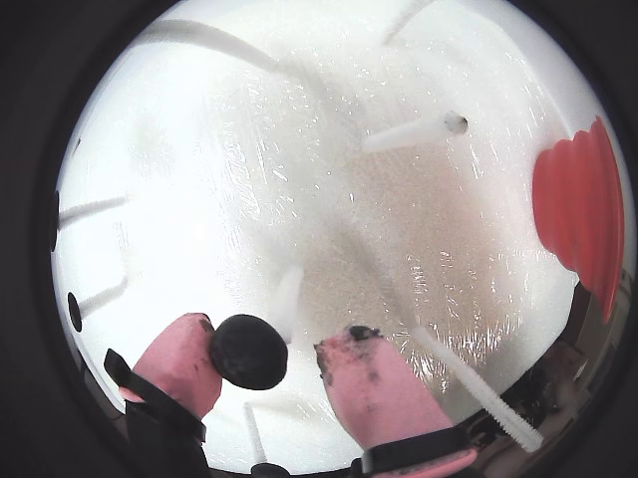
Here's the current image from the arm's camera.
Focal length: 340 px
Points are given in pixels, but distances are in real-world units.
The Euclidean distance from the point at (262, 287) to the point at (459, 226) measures 0.10 m.
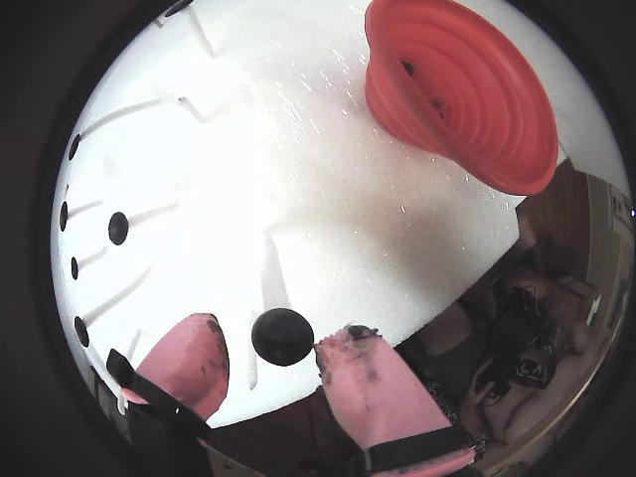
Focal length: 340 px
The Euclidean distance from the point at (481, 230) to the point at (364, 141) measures 0.07 m.
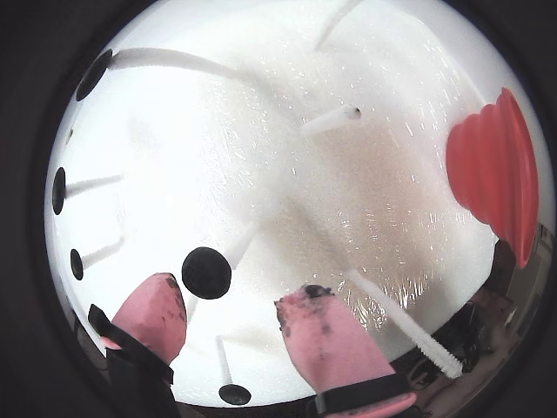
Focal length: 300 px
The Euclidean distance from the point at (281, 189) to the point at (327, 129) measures 0.04 m.
